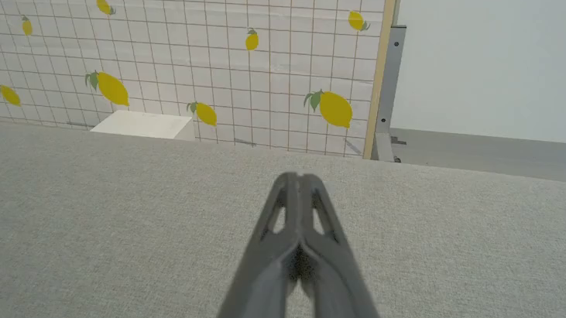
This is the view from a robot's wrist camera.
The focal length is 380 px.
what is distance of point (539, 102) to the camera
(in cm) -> I'd estimate 98.9 cm.
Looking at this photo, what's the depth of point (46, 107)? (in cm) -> Depth: 110.0 cm.
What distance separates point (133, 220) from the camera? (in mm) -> About 331 mm from the camera.
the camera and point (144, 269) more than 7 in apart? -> Yes
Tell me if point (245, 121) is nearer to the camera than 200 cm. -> Yes
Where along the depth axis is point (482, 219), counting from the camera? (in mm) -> I'd say 346 mm.
